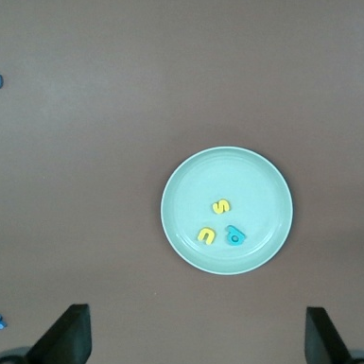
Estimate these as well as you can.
the depth at the green plate at (261, 180)? I need it in mm.
549 mm

Give the depth of point (9, 134) relative to the camera. I need it in mm.
604 mm

What is the Euclidean distance between point (161, 165) and the green plate at (261, 180)? I need it in mm.
156 mm

What's the 3D distance point (297, 206) to point (139, 42)? I need it in mm.
343 mm

Compute the depth of point (161, 165) in camera coordinates. I need it in mm.
575 mm

Estimate how far from the lens point (139, 42) is. I need it in mm.
551 mm

